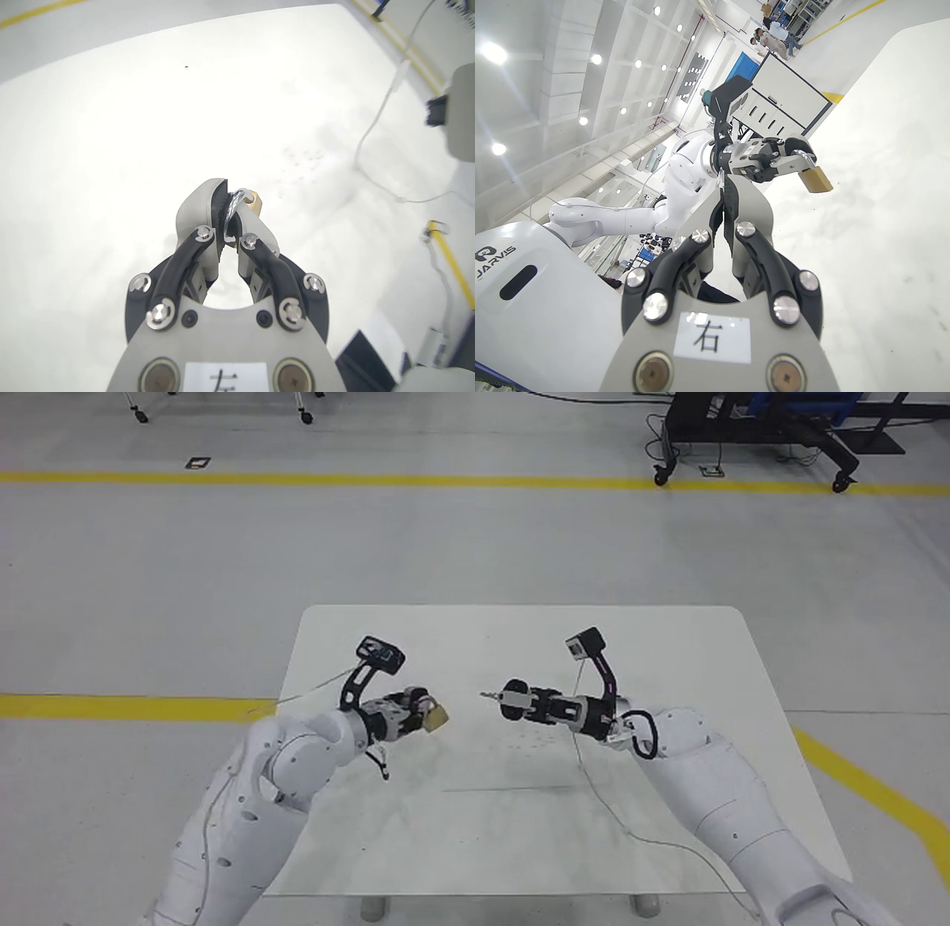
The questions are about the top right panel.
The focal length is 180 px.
The z-distance from the camera to the small brass padlock at x=817, y=181 is nine inches.
The spot at pixel x=722, y=27 appears at a camera distance of one hundred ninety-three inches.
Of the spot at pixel x=542, y=158 and the spot at pixel x=805, y=258, the more distant from the viewpoint is the spot at pixel x=542, y=158.
From the lens, the spot at pixel x=724, y=128 is about eleven inches away.
